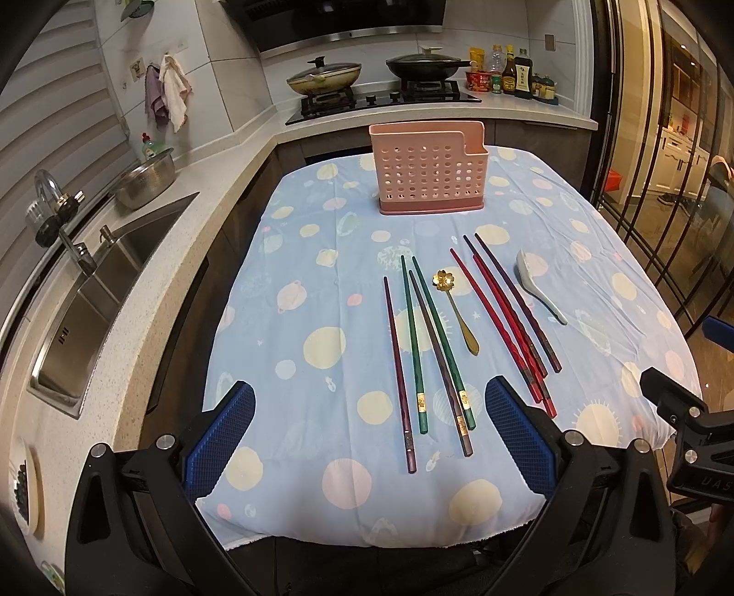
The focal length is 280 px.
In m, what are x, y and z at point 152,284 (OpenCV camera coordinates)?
(-0.343, -0.021, 0.352)

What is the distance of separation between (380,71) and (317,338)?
142.8 centimetres

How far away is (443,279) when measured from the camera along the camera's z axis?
344 mm

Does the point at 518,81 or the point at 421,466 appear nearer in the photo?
the point at 421,466

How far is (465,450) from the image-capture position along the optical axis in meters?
0.21

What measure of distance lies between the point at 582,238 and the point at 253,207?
75.2 cm

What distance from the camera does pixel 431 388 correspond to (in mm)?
265

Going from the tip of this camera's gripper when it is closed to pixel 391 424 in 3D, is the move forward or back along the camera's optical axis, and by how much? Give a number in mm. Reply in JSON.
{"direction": "forward", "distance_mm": 116}

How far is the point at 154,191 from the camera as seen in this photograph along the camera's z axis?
0.67 metres

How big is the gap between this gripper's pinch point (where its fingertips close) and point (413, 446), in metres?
0.14

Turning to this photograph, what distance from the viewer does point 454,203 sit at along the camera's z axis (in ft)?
1.46

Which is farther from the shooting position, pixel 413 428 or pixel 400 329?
pixel 400 329

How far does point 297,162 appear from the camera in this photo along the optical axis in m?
0.93

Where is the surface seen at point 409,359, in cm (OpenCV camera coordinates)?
(4.4, 6.5, 29.0)

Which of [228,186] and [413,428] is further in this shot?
[228,186]

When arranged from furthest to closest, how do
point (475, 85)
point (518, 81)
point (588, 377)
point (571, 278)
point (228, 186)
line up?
point (475, 85)
point (518, 81)
point (228, 186)
point (571, 278)
point (588, 377)

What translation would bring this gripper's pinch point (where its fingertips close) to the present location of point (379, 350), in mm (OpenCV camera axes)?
(12, 22, 171)

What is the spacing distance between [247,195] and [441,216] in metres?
0.49

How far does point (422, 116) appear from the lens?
0.81 m

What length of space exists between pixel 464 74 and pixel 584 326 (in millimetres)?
1458

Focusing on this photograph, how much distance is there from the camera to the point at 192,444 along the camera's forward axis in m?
0.06

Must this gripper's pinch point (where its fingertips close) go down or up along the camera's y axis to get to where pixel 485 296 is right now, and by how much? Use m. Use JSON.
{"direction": "up", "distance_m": 0.036}

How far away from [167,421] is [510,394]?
40.6cm

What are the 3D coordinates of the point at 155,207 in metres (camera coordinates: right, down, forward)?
(-0.618, -0.261, 0.618)

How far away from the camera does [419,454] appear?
0.22 meters

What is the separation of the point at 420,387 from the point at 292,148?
0.93 metres

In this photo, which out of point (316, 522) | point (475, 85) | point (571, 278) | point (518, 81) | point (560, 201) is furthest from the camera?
point (475, 85)
